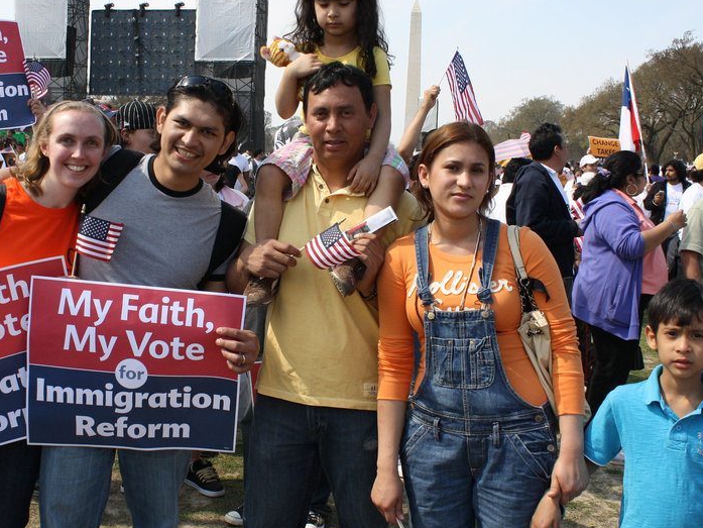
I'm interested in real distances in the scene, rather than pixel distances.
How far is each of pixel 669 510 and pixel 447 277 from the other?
1067 mm

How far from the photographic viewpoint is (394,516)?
2326 mm

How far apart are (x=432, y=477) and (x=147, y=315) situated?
1.05 meters

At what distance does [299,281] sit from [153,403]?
0.65 m

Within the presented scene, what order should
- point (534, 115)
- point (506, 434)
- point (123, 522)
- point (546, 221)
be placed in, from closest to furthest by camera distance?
point (506, 434)
point (123, 522)
point (546, 221)
point (534, 115)

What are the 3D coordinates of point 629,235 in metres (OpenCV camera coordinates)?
(1.84, -0.19, 4.99)

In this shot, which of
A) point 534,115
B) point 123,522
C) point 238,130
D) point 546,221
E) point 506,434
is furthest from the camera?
point 534,115

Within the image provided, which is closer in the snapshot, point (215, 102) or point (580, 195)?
point (215, 102)

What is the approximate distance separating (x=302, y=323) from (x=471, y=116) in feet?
13.6

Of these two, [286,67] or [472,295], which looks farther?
[286,67]

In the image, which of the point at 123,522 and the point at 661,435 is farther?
the point at 123,522

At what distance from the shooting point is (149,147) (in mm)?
4271

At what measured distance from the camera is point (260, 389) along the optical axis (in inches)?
99.6

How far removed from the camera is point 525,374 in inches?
90.2

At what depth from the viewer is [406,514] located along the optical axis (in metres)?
4.45

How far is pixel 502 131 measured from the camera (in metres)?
73.0

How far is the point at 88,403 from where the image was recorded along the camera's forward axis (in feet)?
7.80

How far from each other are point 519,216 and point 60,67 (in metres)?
36.9

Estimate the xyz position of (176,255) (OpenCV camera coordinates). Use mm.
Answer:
(-612, -28, 2489)

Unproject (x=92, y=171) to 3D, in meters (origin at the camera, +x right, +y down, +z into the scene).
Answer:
(-0.89, -0.32, 2.43)

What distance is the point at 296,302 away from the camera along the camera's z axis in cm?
250

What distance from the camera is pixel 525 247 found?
234cm

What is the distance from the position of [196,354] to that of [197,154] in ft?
2.24
